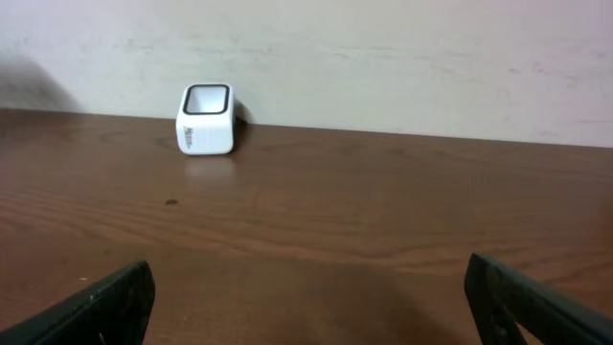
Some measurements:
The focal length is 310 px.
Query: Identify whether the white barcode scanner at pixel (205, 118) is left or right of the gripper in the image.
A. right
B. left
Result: B
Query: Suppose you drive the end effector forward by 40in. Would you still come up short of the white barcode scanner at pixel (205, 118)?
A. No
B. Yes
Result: A
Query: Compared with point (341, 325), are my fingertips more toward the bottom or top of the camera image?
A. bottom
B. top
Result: B
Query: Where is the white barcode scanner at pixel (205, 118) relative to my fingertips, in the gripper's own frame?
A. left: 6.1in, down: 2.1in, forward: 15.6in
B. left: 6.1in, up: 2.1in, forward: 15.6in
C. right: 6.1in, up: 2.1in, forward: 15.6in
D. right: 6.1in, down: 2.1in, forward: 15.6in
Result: A
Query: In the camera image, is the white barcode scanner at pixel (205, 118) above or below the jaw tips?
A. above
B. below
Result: A
